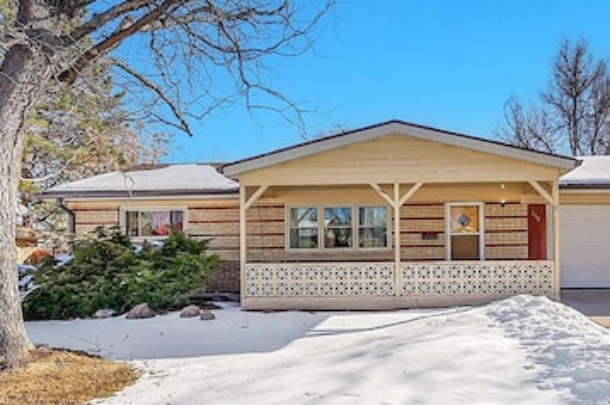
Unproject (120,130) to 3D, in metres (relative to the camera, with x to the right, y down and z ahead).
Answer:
(-2.57, -0.99, 8.07)

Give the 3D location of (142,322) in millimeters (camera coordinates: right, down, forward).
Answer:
(-2669, 2061, 9065)

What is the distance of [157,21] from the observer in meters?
6.47

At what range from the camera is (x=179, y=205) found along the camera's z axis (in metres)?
13.5

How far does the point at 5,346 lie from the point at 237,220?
25.8 ft

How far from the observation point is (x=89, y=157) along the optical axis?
21.6m

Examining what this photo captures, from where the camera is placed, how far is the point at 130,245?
37.2ft

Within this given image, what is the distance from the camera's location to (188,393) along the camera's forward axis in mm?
4764

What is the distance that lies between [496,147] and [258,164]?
14.8 feet

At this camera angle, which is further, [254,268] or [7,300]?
[254,268]

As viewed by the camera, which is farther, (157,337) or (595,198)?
(595,198)

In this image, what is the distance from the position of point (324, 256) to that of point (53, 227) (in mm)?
14998

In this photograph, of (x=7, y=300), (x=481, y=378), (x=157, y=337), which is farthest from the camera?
(x=157, y=337)

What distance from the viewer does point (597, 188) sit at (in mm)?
11385

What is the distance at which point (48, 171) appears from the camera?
2410 centimetres

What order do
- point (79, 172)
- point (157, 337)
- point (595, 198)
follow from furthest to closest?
1. point (79, 172)
2. point (595, 198)
3. point (157, 337)

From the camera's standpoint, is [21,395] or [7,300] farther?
[7,300]

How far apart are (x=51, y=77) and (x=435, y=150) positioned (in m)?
6.22

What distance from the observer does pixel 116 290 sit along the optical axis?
10.3 m

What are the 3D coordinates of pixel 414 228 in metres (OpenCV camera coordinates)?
(2.79, 0.67, 12.61)

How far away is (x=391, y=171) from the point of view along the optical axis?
9.80 meters

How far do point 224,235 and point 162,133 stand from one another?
224 inches

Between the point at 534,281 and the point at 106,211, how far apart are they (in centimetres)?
1028
